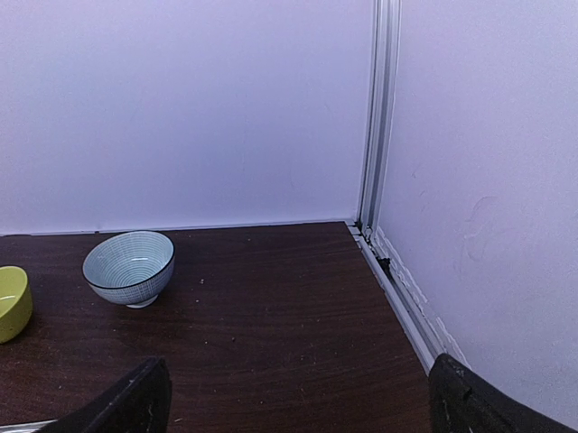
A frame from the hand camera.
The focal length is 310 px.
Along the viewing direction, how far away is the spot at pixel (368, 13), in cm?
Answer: 38.5
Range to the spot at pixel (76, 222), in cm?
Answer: 46.5
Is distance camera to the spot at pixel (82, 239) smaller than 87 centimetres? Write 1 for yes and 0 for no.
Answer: 1
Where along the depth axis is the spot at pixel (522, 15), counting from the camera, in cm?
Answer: 16.9
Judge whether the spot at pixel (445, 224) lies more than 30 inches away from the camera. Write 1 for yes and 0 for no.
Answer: 0
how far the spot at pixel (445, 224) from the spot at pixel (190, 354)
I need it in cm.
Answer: 31.3
